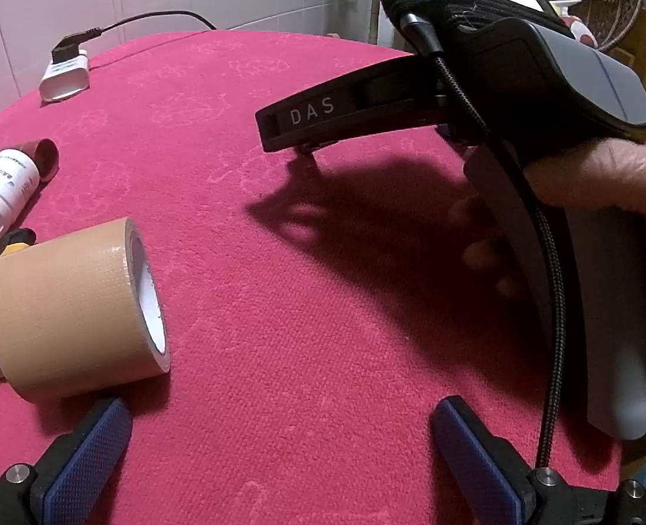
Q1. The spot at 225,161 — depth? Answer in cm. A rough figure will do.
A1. Approx. 19 centimetres

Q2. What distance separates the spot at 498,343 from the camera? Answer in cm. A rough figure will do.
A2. Approx. 13 centimetres

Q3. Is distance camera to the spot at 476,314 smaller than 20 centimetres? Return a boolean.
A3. True

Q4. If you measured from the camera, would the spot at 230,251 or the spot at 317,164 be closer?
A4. The spot at 230,251

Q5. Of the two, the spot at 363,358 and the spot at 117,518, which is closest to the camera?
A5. The spot at 117,518

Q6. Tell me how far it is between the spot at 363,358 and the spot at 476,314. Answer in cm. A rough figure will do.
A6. Approx. 5 centimetres

